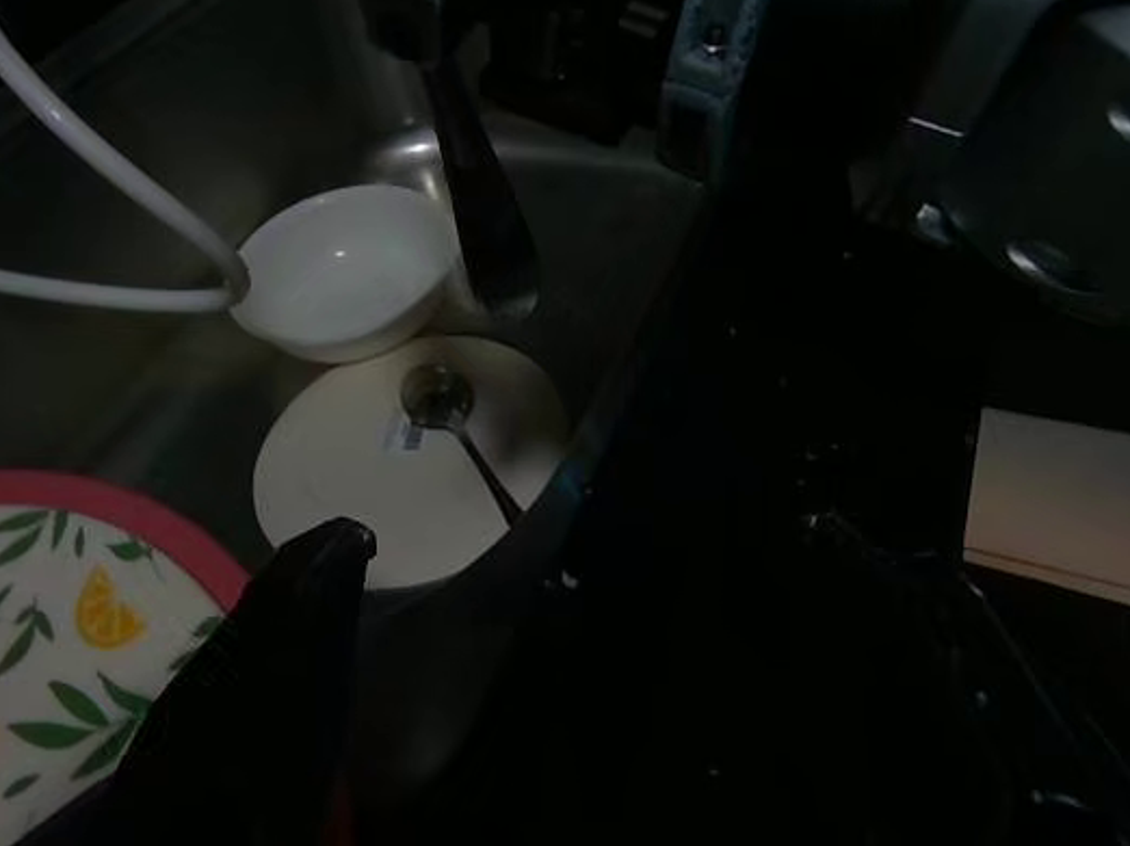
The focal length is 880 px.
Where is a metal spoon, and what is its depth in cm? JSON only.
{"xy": [436, 394], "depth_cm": 51.5}
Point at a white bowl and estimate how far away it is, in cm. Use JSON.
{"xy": [349, 267], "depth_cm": 55.4}
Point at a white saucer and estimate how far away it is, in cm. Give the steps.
Location: (345, 455)
Opposite edges: (258, 519), (564, 412)
Span in the image = √((564 - 258)² + (519 - 412)²) = 324 px
True span ≈ 17.7 cm
Distance = focal length × true span / span in the image = 880 × 17.7 / 324 = 48.1 cm
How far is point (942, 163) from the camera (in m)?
0.12
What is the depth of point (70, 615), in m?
0.18
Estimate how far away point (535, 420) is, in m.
0.49
